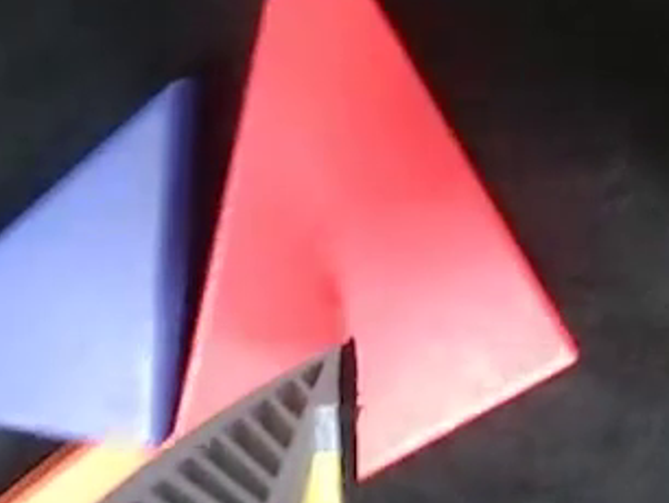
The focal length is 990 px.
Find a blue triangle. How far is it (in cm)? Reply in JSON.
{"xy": [53, 337], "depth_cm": 14.2}
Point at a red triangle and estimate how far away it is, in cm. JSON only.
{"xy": [359, 228], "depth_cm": 13.5}
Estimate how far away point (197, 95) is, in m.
0.13
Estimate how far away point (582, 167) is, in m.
0.14
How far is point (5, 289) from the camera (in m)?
0.14
